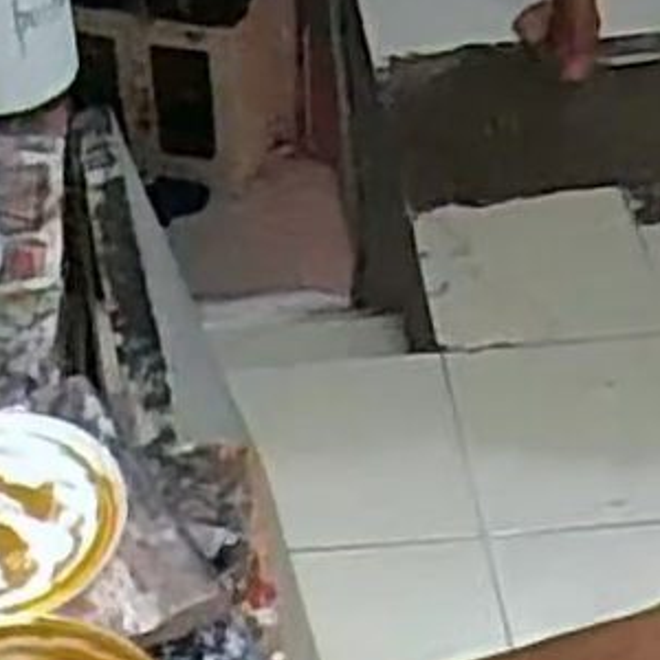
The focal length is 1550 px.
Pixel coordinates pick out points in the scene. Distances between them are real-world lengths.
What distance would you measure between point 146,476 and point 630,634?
1.415 feet

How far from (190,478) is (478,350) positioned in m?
1.24

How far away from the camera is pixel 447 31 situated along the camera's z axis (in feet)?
8.24

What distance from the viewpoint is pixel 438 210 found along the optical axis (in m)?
2.19

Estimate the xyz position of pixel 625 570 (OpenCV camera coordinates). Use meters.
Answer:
(0.341, 0.279, 1.822)

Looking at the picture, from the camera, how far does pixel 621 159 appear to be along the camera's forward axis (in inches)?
88.52

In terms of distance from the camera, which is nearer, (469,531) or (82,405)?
(82,405)

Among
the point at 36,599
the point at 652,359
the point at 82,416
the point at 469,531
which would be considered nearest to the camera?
the point at 36,599

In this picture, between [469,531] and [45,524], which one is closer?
[45,524]

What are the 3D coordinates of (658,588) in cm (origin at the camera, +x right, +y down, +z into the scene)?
(38.0, 30.1, 183.1)

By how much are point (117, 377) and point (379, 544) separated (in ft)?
2.09

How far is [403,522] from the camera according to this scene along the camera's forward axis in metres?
1.78

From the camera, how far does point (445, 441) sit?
187.8 cm

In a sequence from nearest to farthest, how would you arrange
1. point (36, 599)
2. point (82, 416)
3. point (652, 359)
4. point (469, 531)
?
point (36, 599), point (82, 416), point (469, 531), point (652, 359)

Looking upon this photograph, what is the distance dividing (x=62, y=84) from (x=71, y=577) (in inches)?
17.11

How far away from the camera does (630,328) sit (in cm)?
202.4

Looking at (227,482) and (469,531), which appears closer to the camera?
(227,482)

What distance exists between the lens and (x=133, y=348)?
121.3cm

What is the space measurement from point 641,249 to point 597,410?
0.31m

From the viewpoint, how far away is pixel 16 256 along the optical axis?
3.044 feet

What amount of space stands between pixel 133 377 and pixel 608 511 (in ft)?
2.59

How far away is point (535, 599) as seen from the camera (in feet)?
6.00

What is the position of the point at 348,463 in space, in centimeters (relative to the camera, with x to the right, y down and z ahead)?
(2.2, 15.6, 182.0)
